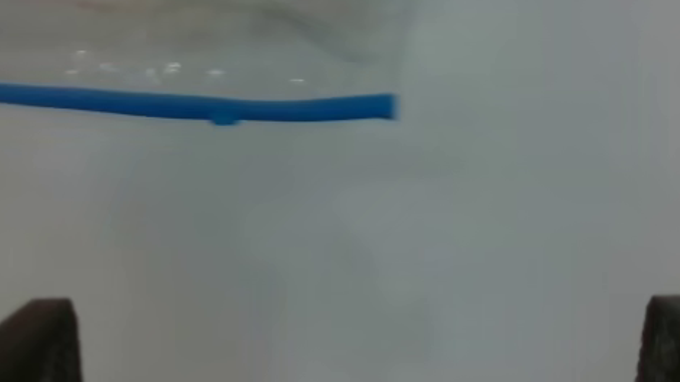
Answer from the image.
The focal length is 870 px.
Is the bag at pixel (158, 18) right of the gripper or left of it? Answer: left
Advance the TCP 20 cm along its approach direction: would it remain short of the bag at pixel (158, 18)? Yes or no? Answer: yes
